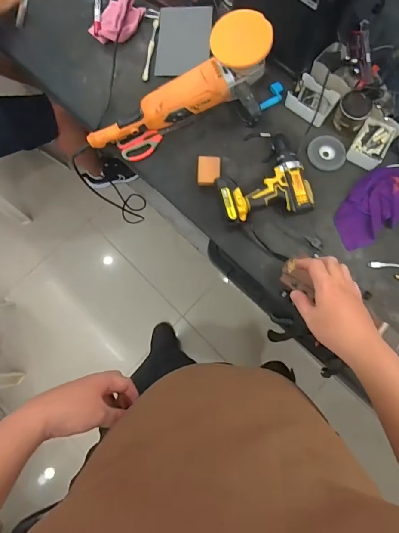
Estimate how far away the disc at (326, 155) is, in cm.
82.8
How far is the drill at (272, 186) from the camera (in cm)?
77.3
